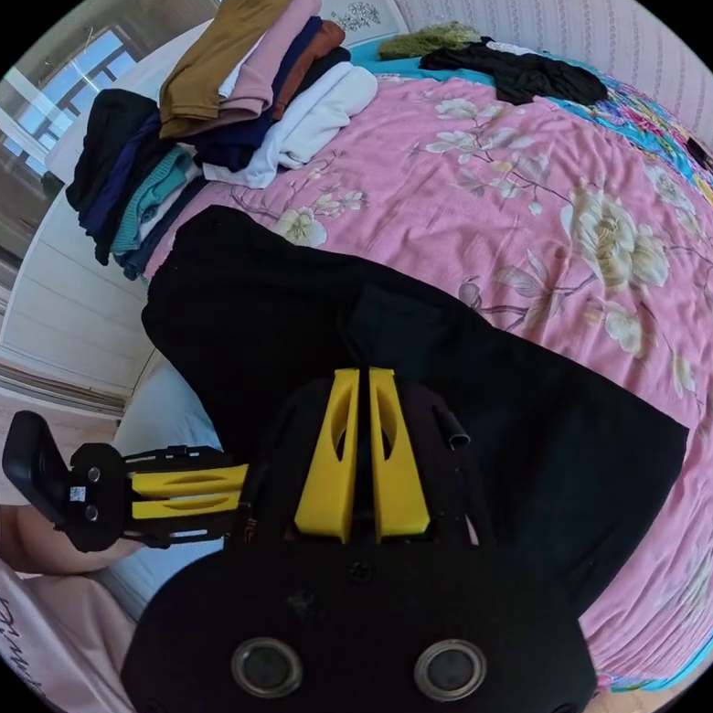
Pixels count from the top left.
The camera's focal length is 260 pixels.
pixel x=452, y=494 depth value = 6.2 cm
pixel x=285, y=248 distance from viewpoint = 23.8 cm
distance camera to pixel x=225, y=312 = 24.8 cm
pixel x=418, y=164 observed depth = 27.5 cm
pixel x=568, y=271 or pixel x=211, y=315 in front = pixel x=568, y=271
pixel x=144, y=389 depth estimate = 29.4 cm
